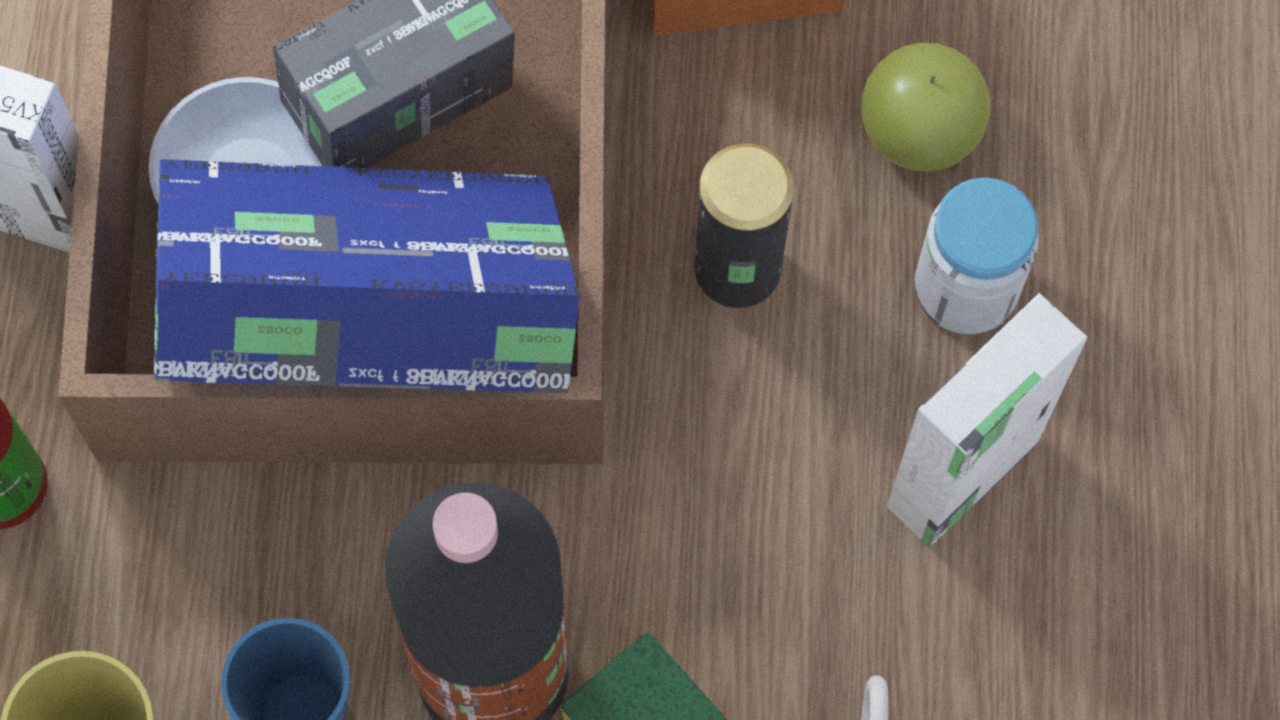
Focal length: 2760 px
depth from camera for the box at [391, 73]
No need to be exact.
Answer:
1.6 m.
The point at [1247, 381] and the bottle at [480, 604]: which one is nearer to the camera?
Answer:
The bottle at [480, 604], by the look of it.
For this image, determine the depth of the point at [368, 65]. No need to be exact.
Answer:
About 1.6 m from the camera.
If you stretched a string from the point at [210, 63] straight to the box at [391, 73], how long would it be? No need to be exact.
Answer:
I get 0.2 m.
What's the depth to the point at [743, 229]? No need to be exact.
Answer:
Roughly 1.5 m from the viewpoint.
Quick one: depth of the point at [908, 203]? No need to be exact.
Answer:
1.7 m or so.
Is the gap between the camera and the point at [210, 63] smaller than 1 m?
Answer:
No
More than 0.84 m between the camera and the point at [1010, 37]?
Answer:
Yes
